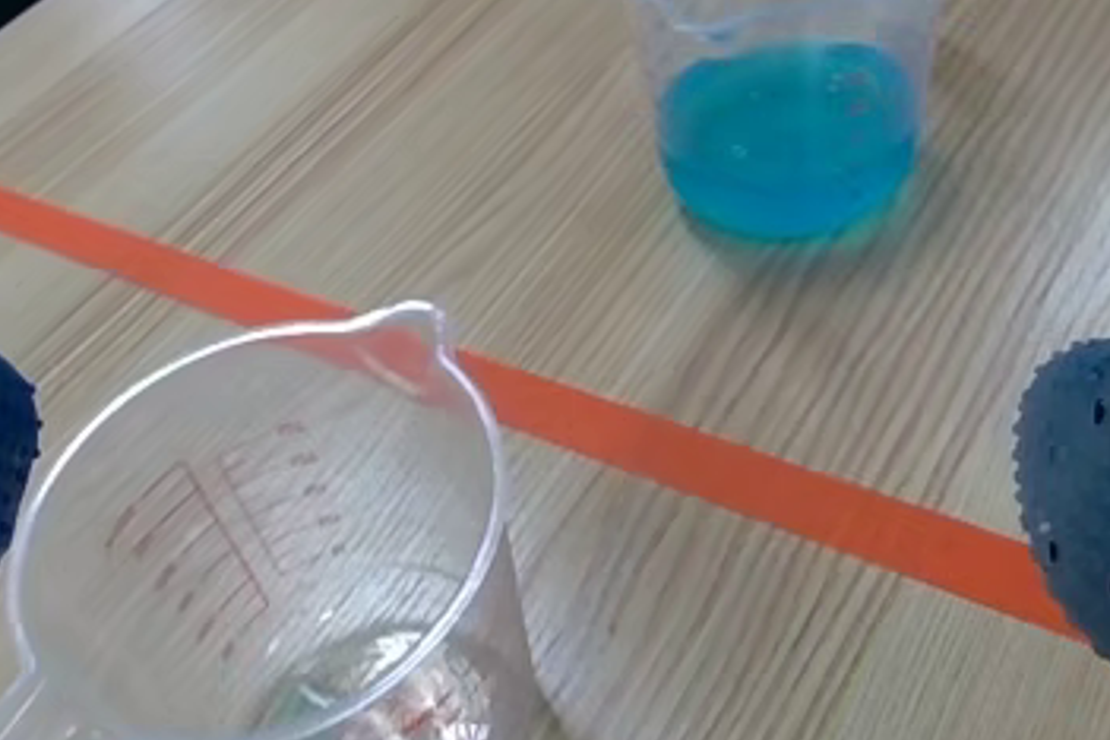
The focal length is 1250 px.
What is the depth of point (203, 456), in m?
0.267
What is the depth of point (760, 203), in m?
0.353
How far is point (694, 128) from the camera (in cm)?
34.5
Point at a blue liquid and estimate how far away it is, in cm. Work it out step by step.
Location: (789, 137)
Edges: (662, 140), (915, 140)
Size in the image = 915 − 662 = 253 px
Actual size ≈ 7.0 cm
Depth = focal length × actual size ÷ size in the image = 1250 × 7.0 ÷ 253 = 34.6 cm
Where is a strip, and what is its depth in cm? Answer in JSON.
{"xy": [845, 517], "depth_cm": 29.6}
